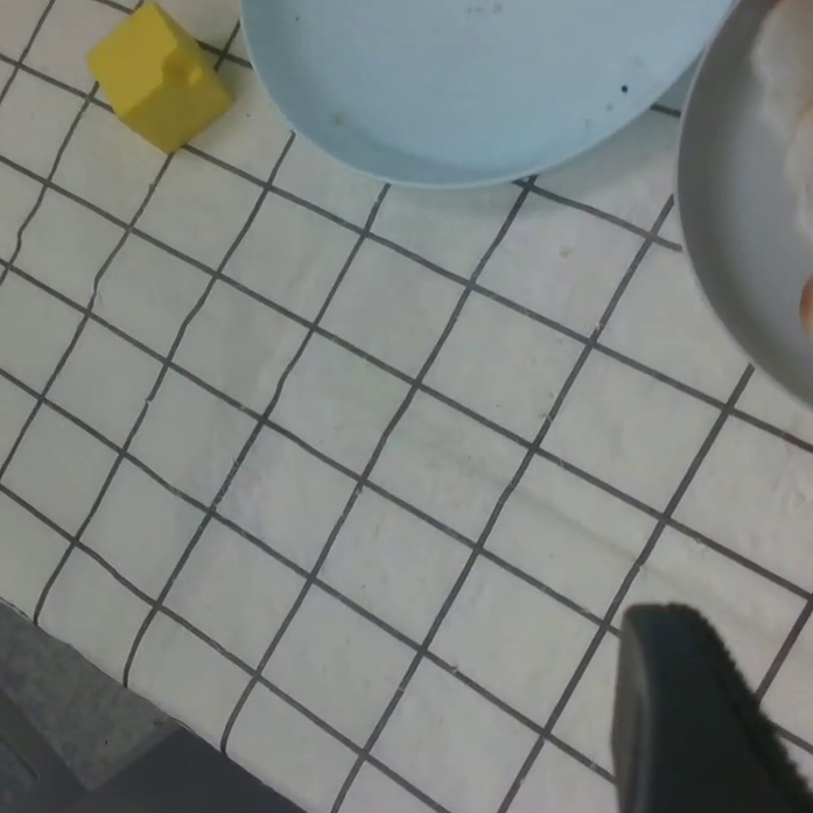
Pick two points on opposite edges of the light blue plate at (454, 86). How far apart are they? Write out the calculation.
Actual size ≈ 14.8 cm
Edges: (266, 88), (667, 88)
Size in the image = 667 − 266 = 401 px
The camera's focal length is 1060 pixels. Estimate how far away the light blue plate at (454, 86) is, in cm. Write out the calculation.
Distance from the camera = focal length × actual size ÷ size in the image = 1060 × 14.8 ÷ 401 = 39.1 cm
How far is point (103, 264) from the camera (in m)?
0.44
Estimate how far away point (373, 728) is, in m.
0.36
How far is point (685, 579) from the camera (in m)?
0.33
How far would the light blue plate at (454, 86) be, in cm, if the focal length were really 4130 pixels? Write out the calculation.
Distance from the camera = focal length × actual size ÷ size in the image = 4130 × 14.8 ÷ 401 = 152.4 cm
